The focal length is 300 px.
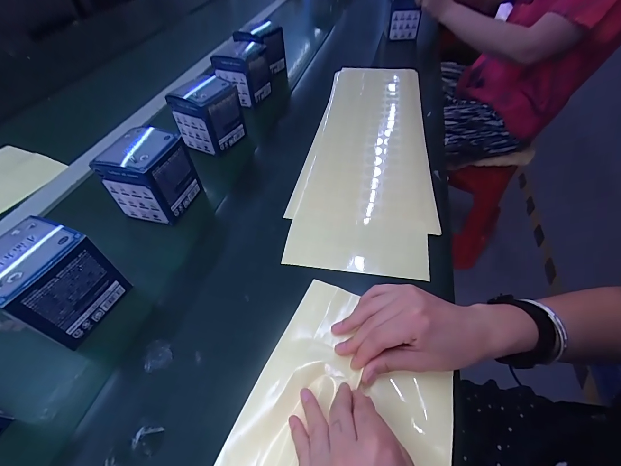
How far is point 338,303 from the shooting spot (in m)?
0.32

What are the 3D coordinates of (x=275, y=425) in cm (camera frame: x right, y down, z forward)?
(-2.8, 15.7, 24.8)

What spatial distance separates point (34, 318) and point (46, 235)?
0.244ft

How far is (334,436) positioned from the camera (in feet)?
0.63

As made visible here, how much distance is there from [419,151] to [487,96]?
252 millimetres

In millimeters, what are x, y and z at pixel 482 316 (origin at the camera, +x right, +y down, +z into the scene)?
(149, 72, 263)

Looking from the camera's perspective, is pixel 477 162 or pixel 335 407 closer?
pixel 335 407

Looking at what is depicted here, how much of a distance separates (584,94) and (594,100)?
2.07 inches

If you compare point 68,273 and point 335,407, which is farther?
point 68,273

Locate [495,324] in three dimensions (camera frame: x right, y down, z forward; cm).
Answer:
(15.8, 7.8, 26.0)

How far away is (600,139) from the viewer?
1.15 m

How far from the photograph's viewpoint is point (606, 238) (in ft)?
4.19

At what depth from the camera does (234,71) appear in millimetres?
574

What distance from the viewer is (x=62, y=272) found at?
273 mm

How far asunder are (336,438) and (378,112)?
93.2 cm

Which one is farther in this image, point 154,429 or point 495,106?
point 495,106

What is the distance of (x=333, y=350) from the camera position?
0.28 meters

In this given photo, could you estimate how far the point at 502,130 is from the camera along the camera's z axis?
850 mm

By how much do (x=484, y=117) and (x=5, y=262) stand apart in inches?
38.96

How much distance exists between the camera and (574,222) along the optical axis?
1314mm

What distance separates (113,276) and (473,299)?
152.2 cm

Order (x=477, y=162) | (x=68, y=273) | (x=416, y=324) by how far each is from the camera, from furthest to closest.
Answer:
(x=477, y=162), (x=68, y=273), (x=416, y=324)

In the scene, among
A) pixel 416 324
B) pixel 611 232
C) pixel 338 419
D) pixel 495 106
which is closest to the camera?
pixel 338 419
